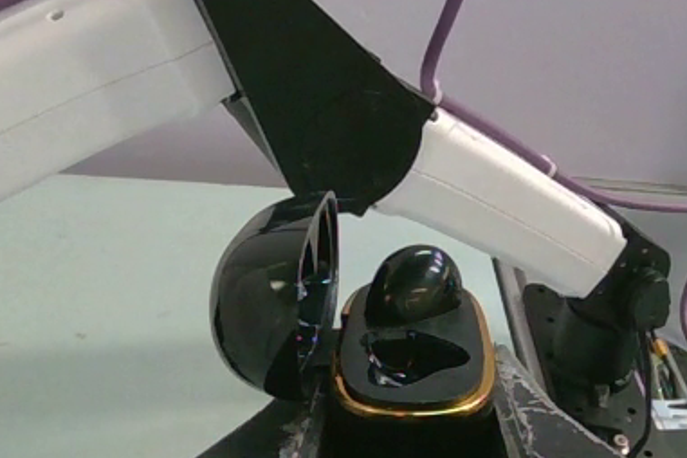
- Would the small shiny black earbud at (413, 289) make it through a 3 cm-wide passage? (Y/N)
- Y
